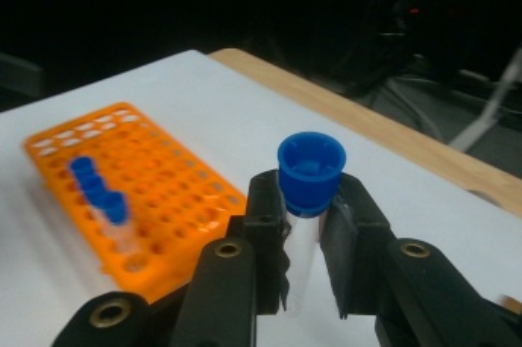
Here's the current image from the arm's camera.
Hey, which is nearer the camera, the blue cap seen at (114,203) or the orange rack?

The blue cap.

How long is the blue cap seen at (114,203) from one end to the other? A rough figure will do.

2 centimeters.

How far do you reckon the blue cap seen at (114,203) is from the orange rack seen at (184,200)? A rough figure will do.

10 centimeters.

